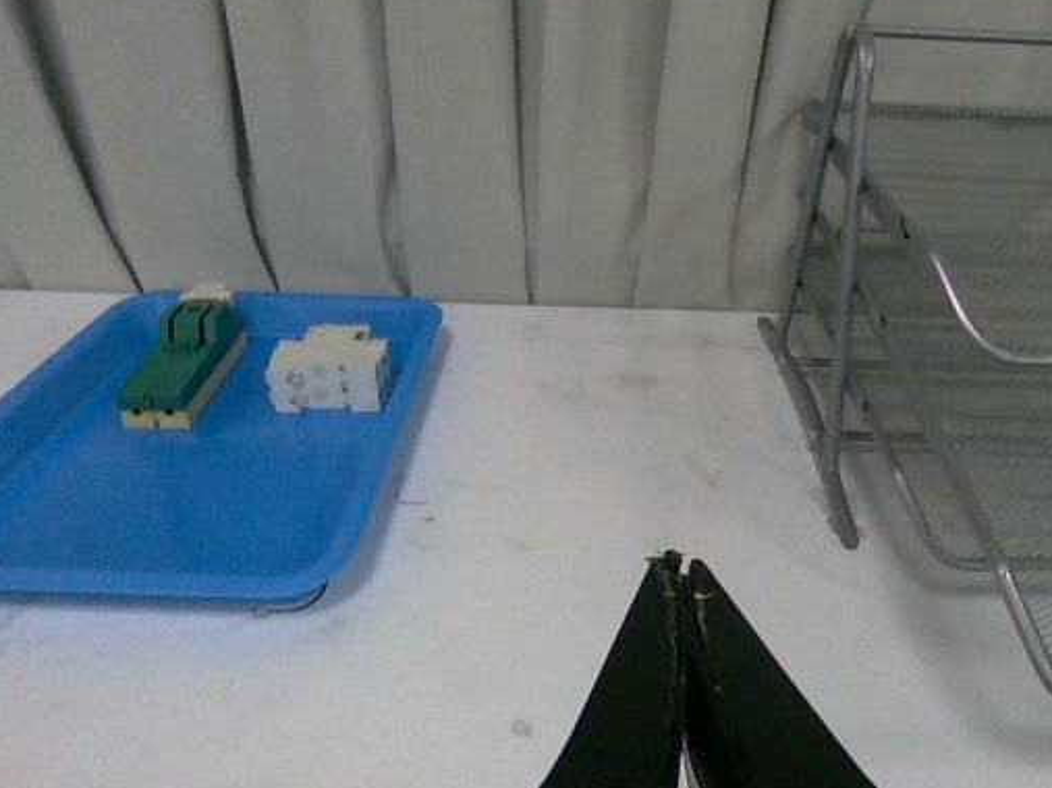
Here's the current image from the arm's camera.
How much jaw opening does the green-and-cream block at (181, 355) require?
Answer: about 0.055m
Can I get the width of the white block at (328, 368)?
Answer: about 0.083m
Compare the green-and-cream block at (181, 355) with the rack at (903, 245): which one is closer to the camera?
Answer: the rack
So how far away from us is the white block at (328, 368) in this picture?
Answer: about 0.584m
